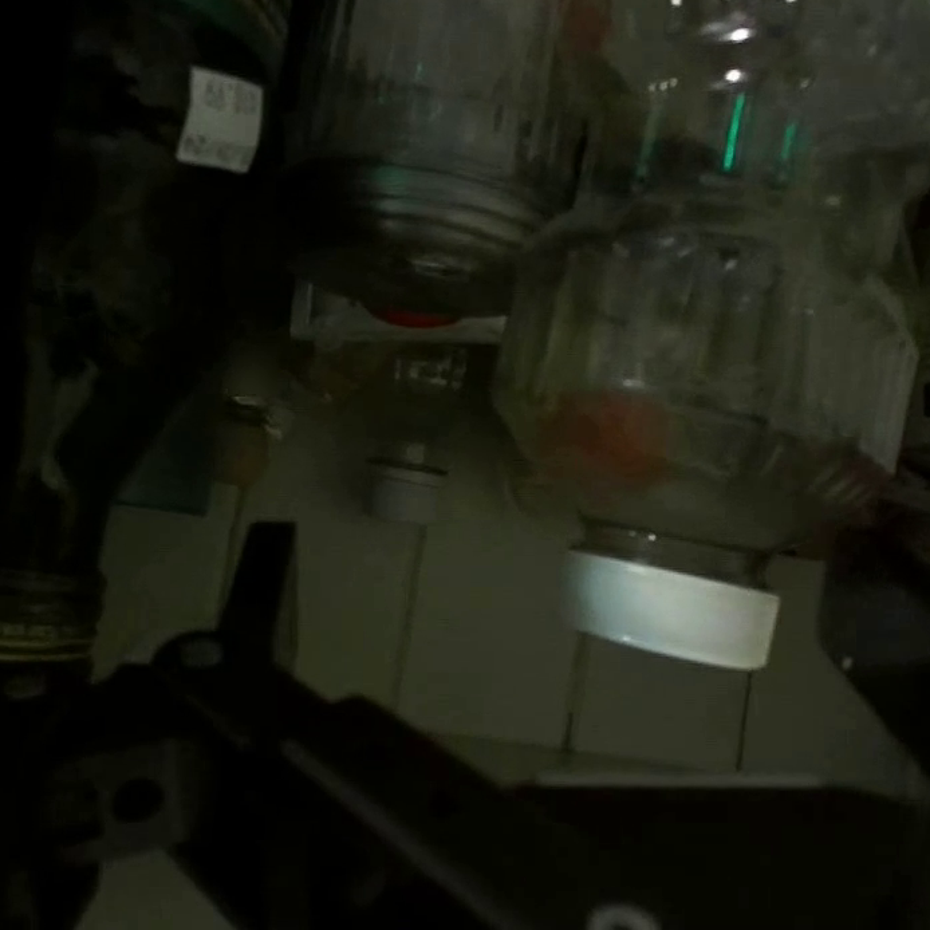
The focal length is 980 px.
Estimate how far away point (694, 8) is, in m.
0.172
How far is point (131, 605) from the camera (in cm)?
42.5
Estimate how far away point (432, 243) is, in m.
0.219
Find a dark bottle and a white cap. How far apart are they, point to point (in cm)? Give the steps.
Dark bottle: pixel (56, 251), depth ~ 17.8 cm
White cap: pixel (688, 617), depth ~ 16.8 cm
Difference across the image ~ 12.9 cm
Depth difference = 17.8 - 16.8 = 1.0 cm
Straight-line distance = sqrt(difference across the image**2 + depth difference**2) = sqrt(12.9**2 + 1.0**2) = 12.9 cm
